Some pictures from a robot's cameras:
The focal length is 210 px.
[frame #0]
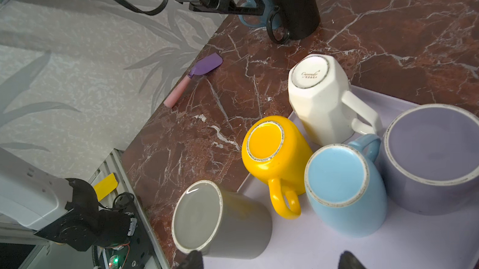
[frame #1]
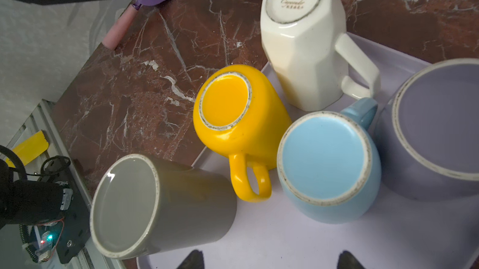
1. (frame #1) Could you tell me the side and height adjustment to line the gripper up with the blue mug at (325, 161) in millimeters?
right 38 millimetres, up 20 millimetres
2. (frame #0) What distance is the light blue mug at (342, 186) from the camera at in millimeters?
181 millimetres
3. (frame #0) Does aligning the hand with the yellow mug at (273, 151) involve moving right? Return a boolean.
true
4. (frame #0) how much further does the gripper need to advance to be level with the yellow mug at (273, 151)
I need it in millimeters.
146 millimetres
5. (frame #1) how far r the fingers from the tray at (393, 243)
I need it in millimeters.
153 millimetres
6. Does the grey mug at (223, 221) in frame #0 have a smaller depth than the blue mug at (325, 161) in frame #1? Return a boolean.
false
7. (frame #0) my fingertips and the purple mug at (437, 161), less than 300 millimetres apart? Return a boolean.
true
